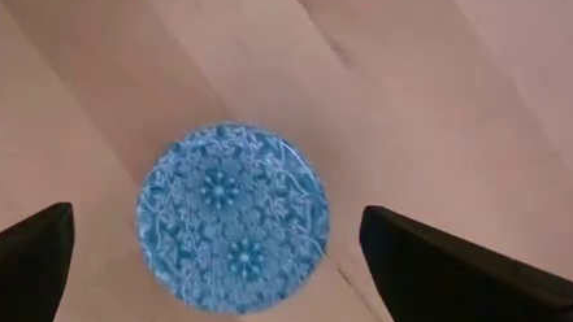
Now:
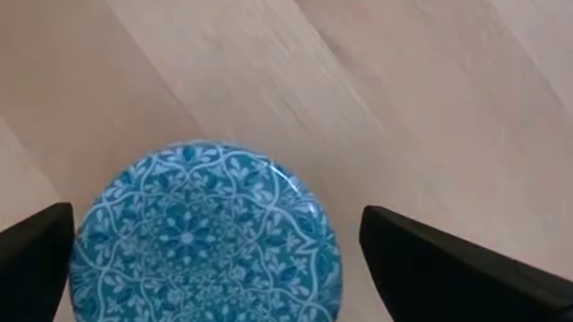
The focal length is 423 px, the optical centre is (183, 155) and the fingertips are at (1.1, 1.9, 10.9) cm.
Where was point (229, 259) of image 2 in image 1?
[248, 205]
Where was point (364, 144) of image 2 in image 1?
[358, 126]
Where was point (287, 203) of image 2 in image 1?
[291, 166]
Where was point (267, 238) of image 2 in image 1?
[275, 191]
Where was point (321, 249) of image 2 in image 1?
[314, 200]
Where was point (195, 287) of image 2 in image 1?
[224, 225]
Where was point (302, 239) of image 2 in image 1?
[300, 192]
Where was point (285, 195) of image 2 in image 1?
[289, 161]
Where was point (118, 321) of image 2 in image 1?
[170, 248]
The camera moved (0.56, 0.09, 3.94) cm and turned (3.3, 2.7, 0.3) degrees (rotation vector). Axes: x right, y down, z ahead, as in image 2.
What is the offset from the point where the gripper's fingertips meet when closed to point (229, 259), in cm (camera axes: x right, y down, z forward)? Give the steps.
Match in image 1: (248, 205)
Lens distortion: small
Corrected for the turn = (248, 205) rotated by (-3.3, -2.7, -0.3) degrees = (229, 229)
Disparity in y = 229 - 259 = -30 px
Pixels from centre = 229 - 155 = 74 px
Depth = (focal length * move down - pixels from centre * move ahead) / disparity = (423 * 0.09 - 74 * 3.94) / (-30) = (38.07 - 291.56) / (-30) = -253.49 / (-30) = 8.4 cm
Right of the camera = (x - centre x) * depth / focal length = (229 - 183) * 8.4 / 423 = 0.9 cm
Down from the camera = (y - centre y) * depth / focal length = (259 - 155) * 8.4 / 423 = 2.1 cm
Offset = (right, down, depth) - fingertips = (0.9, 2.1, 8.4) - (1.1, 1.9, 10.9) = (-0.2, 0.2, -2.5) cm
Is that point where the fingertips would close? yes
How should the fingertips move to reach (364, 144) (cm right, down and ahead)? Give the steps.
Match in image 1: (358, 126)
Lens distortion: small
Corrected for the turn = (358, 126) rotated by (-3.3, -2.7, -0.3) degrees = (335, 150)
Disparity in x = 335 - 364 = -29 px
Pixels from centre = 335 - 183 = 152 px
Depth = (focal length * move right - pixels from centre * move ahead) / disparity = (423 * 0.56 - 152 * 3.94) / (-29) = (236.88 - 598.88) / (-29) = -362 / (-29) = 12.5 cm
Right of the camera = (x - centre x) * depth / focal length = (364 - 183) * 12.5 / 423 = 5.3 cm
Down from the camera = (y - centre y) * depth / focal length = (144 - 155) * 12.5 / 423 = -0.3 cm
Offset = (right, down, depth) - fingertips = (5.3, -0.3, 12.5) - (1.1, 1.9, 10.9) = (4.2, -2.2, 1.6) cm
Is that point where the fingertips would close? no
